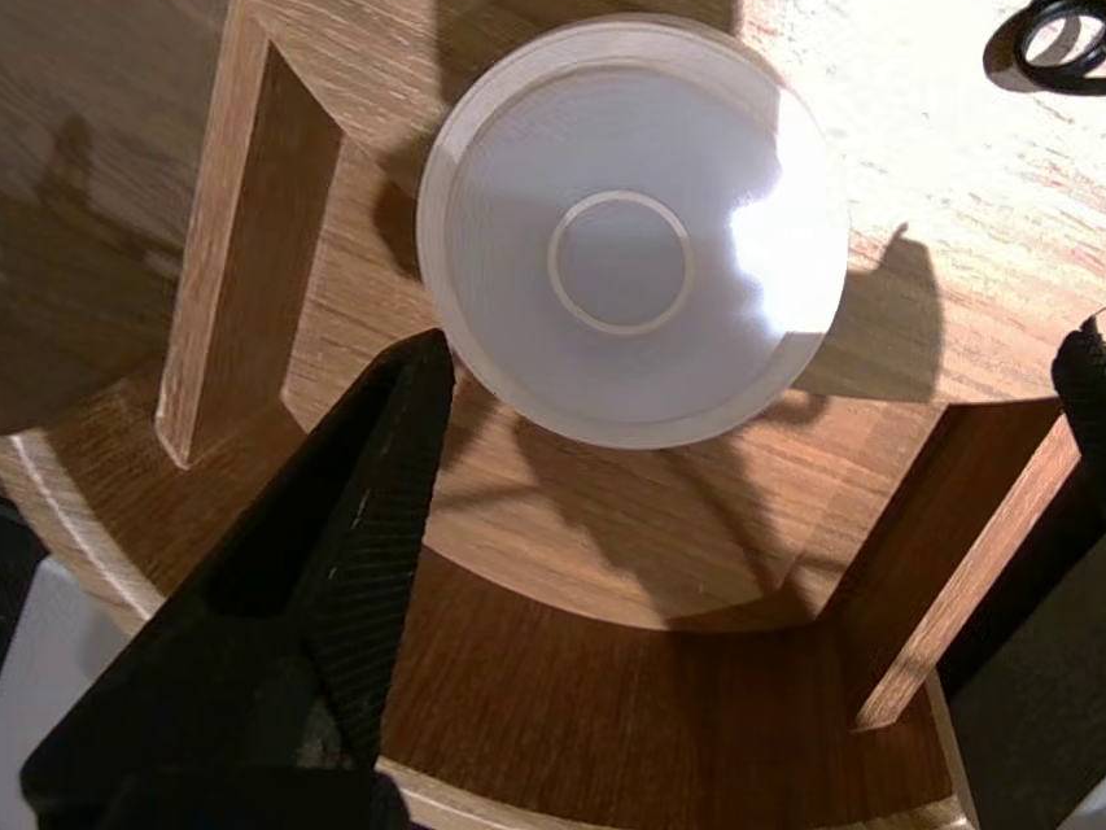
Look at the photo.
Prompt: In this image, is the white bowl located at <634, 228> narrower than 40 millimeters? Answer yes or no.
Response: No.

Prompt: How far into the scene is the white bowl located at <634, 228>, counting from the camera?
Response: Approx. 0.145 meters.

